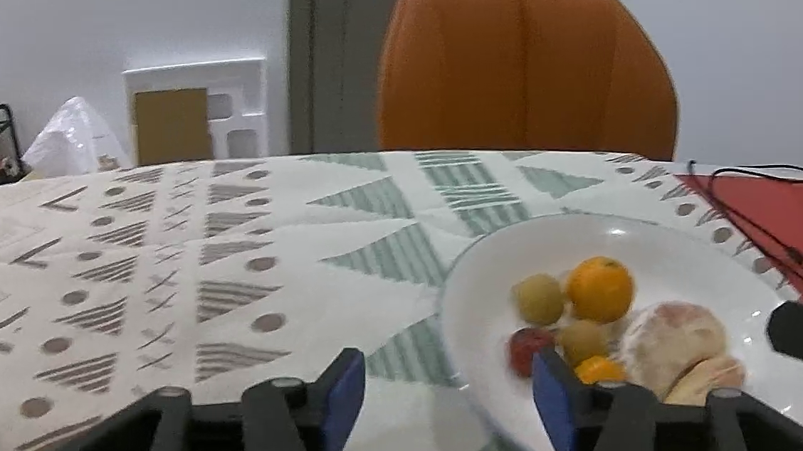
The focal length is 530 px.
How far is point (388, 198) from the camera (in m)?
0.388
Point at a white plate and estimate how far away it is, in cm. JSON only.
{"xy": [668, 264], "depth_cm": 30.8}
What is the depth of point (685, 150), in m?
1.160
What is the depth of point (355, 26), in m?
1.494
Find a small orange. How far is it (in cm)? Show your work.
Position in the image: (601, 287)
Edge pixels: (567, 281), (633, 296)
Apparent size = √((633 - 567)² + (296 - 281)²) = 68 px
True size ≈ 3.7 cm
Distance from the camera = focal length · true size / apparent size = 530 · 3.7 / 68 = 28.8 cm
